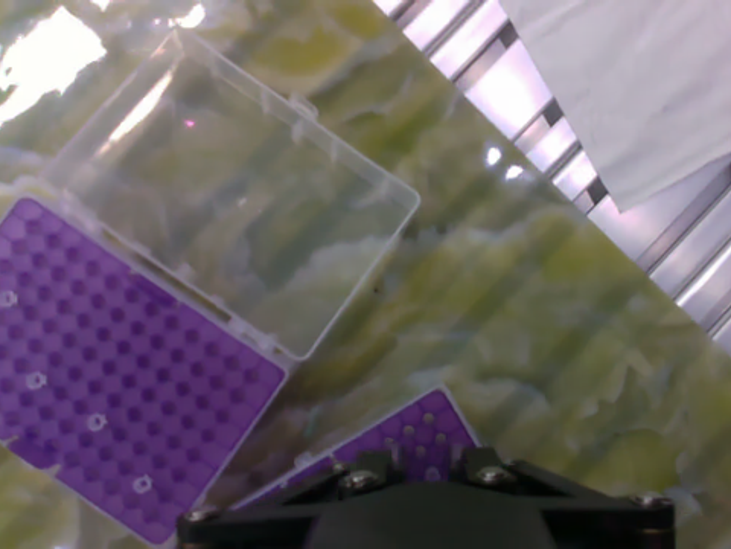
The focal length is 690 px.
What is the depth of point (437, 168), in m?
0.311
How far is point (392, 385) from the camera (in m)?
0.306
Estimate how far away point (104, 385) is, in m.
0.257
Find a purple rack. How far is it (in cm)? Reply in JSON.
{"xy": [102, 378], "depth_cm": 25.7}
